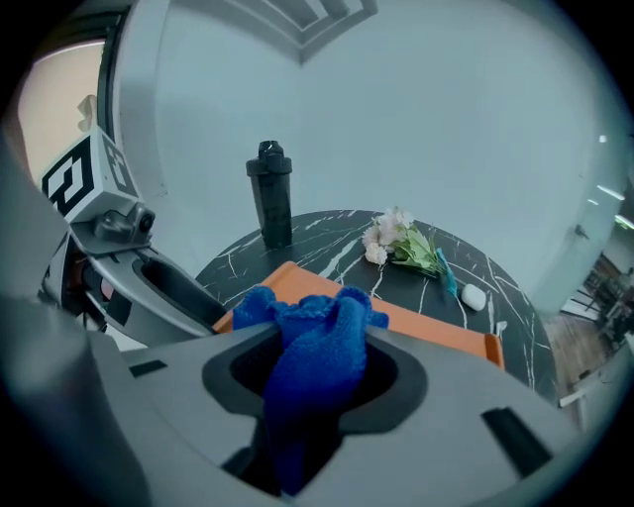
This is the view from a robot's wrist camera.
depth of the point at [377, 262] = 11.0 inches
the point at [304, 248] z-depth = 13.3 inches
proximity winner the point at [348, 354] vs the point at [226, 270] = The point at [348, 354]
d(the point at [377, 262], the point at [400, 252]) = 2.0 inches
depth reading for the point at [286, 203] = 11.6 inches
the point at [401, 321] depth value = 4.7 inches
